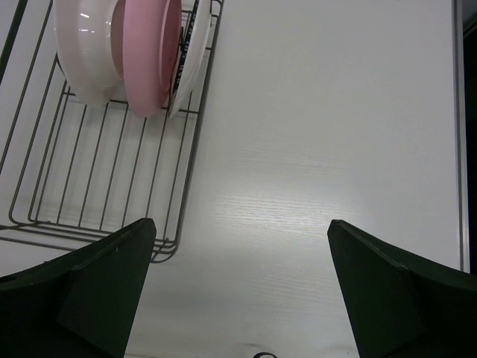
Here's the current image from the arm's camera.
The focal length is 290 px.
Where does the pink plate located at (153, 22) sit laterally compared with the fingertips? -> Left: 8.3 centimeters
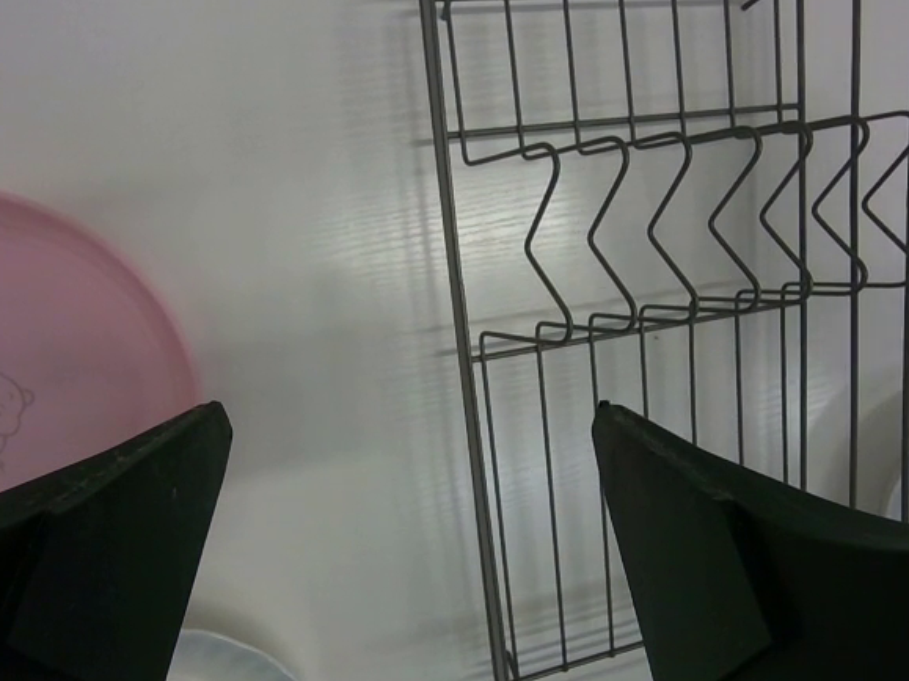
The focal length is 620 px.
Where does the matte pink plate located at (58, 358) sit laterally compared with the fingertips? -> Left: 16.8 centimeters
